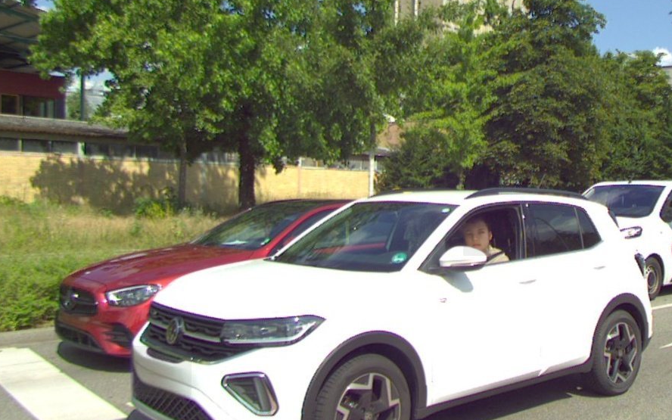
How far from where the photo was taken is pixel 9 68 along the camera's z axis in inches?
1999

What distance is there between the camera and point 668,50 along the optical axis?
4883cm

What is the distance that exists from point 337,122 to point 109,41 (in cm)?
564

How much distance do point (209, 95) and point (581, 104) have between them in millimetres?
20348

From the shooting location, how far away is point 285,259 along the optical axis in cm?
494

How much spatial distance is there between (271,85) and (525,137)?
18733 mm

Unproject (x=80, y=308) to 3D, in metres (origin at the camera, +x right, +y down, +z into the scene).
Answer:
(-2.24, 0.84, 7.03)

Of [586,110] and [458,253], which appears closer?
[458,253]

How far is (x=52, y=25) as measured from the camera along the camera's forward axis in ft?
81.4

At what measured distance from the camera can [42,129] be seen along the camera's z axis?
27.9 meters

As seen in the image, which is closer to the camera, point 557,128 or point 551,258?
point 551,258

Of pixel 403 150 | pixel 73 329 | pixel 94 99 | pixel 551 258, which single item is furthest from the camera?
pixel 403 150

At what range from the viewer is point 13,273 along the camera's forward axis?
8787mm

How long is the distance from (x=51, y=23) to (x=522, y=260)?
65.3 ft

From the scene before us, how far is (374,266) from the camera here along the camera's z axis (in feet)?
14.8

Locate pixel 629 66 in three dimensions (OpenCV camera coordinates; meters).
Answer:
(20.25, -9.56, 49.68)

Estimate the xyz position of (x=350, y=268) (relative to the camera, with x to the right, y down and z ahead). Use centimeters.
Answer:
(10, 33, 447)

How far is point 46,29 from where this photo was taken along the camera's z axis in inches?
974

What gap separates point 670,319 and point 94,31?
14241 mm

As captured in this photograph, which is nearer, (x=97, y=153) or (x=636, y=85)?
(x=97, y=153)

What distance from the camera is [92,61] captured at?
68.3 feet

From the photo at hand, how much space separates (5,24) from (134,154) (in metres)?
22.1

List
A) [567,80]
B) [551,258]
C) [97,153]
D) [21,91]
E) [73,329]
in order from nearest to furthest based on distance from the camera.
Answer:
[551,258] → [73,329] → [97,153] → [567,80] → [21,91]
